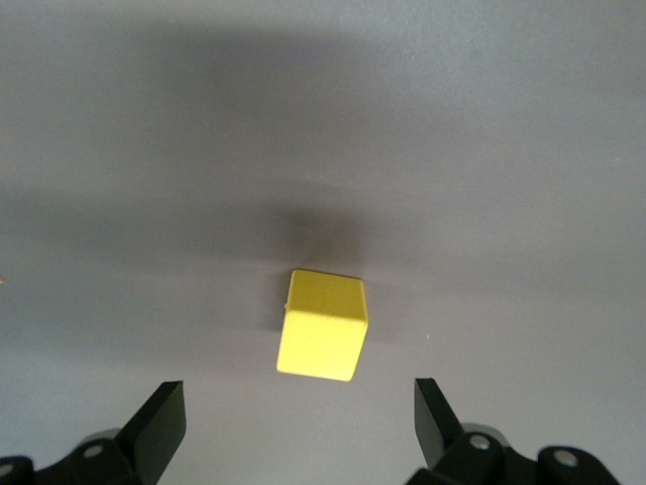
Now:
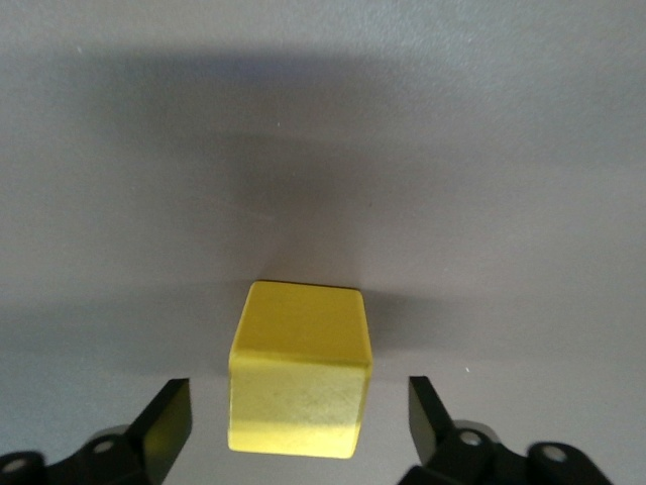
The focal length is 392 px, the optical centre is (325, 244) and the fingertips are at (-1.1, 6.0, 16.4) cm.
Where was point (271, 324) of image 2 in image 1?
[307, 297]
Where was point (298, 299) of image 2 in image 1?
[323, 282]
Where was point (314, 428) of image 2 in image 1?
[330, 360]
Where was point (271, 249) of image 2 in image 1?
[307, 249]
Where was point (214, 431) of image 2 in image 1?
[264, 363]
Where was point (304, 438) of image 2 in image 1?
[323, 365]
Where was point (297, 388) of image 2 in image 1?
[322, 335]
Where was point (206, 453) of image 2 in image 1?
[258, 376]
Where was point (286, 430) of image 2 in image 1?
[313, 360]
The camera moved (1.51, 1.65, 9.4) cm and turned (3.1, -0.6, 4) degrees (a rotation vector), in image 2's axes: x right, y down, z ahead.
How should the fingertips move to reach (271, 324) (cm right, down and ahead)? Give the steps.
Match in image 1: (307, 297)
Lens distortion: small
Without the rotation = (307, 297) rotated by (-3.1, 0.6, -4) degrees = (315, 320)
Disparity in x = 315 - 271 = 44 px
Pixels from centre = 315 - 325 = -10 px
Depth = (focal length × move right - pixels from centre × move ahead) / disparity = (392 × 1.51 - (-10) × 9.4) / 44 = (591.92 - (-94)) / 44 = 685.92 / 44 = 15.6 cm
Right of the camera = (x - centre x) × depth / focal length = (271 - 325) × 15.6 / 392 = -2.1 cm
Down from the camera = (y - centre y) × depth / focal length = (324 - 244) × 15.6 / 392 = 3.2 cm
Offset = (right, down, depth) - fingertips = (-2.1, 3.2, 15.6) - (-1.1, 6.0, 16.4) = (-1.0, -2.8, -0.8) cm
Would the fingertips close on that exact spot? no
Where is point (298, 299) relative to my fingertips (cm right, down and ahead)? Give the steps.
Match in image 1: (323, 282)
Lens distortion: small
Without the rotation = (323, 282) rotated by (-3.1, 0.6, -4) degrees = (331, 303)
Disparity in x = 331 - 298 = 33 px
Pixels from centre = 331 - 325 = 6 px
Depth = (focal length × move right - pixels from centre × move ahead) / disparity = (392 × 1.51 - 6 × 9.4) / 33 = (591.92 - 56.4) / 33 = 535.52 / 33 = 16.2 cm
Right of the camera = (x - centre x) × depth / focal length = (298 - 325) × 16.2 / 392 = -1.1 cm
Down from the camera = (y - centre y) × depth / focal length = (299 - 244) × 16.2 / 392 = 2.3 cm
Offset = (right, down, depth) - fingertips = (-1.1, 2.3, 16.2) - (-1.1, 6.0, 16.4) = (0.0, -3.7, -0.2) cm
Would the fingertips close on that exact spot? no
